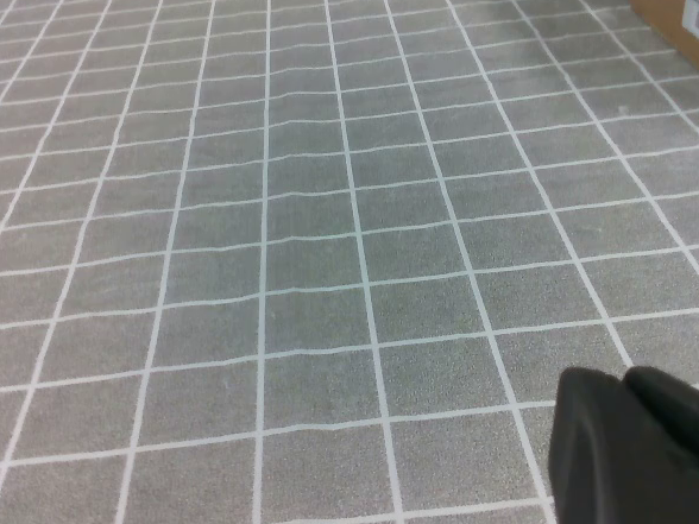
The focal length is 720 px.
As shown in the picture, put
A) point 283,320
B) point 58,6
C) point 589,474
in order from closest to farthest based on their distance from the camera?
point 589,474
point 283,320
point 58,6

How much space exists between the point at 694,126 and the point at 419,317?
205mm

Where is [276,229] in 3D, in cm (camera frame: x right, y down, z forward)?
(-3.6, -1.6, 35.3)

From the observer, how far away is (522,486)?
23.6 centimetres

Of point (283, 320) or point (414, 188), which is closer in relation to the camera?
point (283, 320)

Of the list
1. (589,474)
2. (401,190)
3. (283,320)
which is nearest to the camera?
(589,474)

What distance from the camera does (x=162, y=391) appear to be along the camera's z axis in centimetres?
27.9

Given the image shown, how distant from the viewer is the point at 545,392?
26.4 cm

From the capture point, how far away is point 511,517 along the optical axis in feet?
0.749

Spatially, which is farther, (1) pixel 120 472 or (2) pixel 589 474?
(1) pixel 120 472

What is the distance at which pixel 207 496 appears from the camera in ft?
0.795

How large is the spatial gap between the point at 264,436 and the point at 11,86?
37.2cm

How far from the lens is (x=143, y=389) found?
281 mm

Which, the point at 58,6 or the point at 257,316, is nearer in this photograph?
the point at 257,316

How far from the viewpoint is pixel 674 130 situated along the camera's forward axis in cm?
39.1

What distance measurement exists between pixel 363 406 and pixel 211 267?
0.111 meters

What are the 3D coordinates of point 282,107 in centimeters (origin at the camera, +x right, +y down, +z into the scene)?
(-4.2, -9.7, 44.9)

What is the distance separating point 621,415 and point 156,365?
0.752ft

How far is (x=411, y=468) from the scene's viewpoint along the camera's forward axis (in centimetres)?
24.4

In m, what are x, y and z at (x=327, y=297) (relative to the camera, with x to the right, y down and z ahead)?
(-0.010, 0.016, 0.313)

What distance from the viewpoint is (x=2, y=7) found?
2.056ft

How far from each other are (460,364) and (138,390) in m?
0.126

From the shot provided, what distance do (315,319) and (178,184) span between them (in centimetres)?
13.6
